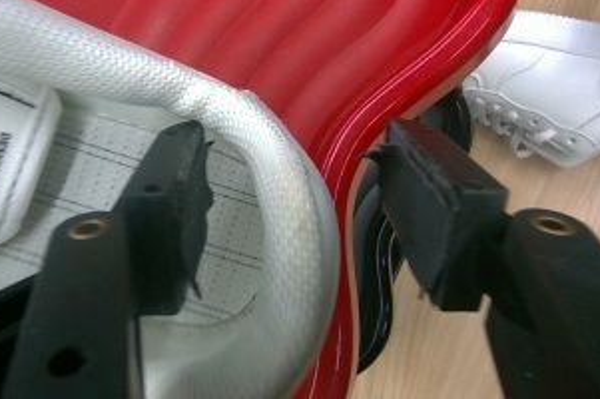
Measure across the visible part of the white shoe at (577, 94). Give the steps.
Physical size ≈ 12.2 cm
Edge pixels: (573, 165), (583, 20)
Size in the image = √((583 - 573)² + (165 - 20)²) = 145 px
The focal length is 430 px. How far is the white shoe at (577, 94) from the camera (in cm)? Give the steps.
Distance = focal length × physical size / size in the image = 430 × 12.2 / 145 = 36.2 cm
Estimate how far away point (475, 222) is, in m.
0.08
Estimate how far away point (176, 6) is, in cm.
18.6
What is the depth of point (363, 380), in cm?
42.8
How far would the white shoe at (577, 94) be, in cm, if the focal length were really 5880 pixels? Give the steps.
Distance = focal length × physical size / size in the image = 5880 × 12.2 / 145 = 494.7 cm
